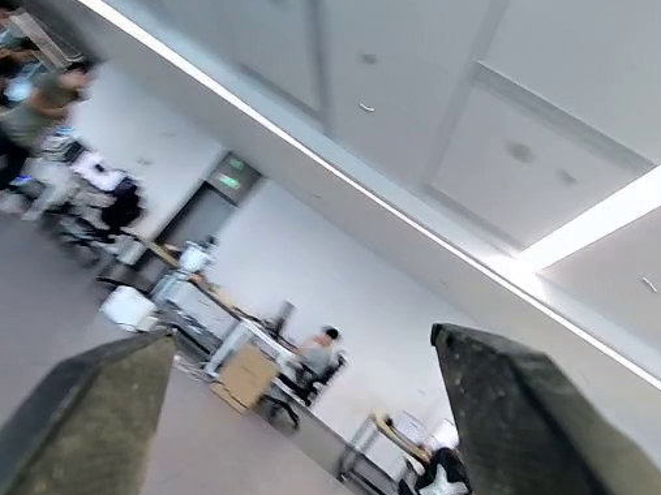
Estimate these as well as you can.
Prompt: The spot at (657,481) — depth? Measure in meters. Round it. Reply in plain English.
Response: Depth: 0.05 meters.

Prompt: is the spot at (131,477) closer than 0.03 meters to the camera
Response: Nope

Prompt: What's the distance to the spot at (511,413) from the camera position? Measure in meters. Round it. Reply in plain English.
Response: The depth is 0.07 meters.

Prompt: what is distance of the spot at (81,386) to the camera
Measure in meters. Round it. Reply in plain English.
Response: I'd estimate 0.06 meters.

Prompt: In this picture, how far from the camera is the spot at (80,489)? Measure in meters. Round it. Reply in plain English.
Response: Approximately 0.05 meters.

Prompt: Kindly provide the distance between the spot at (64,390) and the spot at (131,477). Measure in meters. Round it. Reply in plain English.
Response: 0.02 meters or so.

